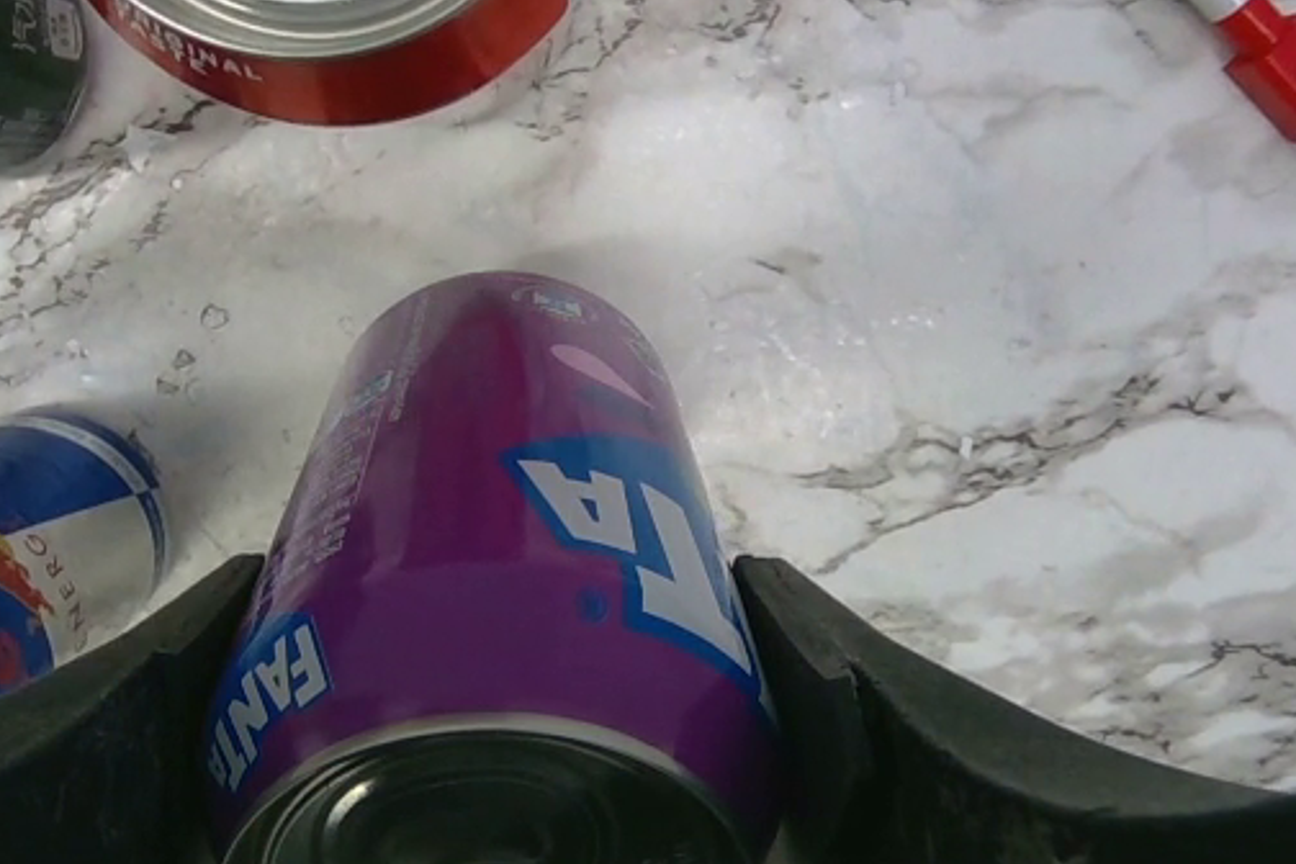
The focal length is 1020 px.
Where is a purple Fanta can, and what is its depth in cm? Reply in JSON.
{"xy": [495, 744], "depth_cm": 9.1}
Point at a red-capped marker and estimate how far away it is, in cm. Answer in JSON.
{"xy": [1289, 68], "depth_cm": 19.8}
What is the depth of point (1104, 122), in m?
0.209
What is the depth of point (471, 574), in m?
0.102
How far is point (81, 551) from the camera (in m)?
0.185
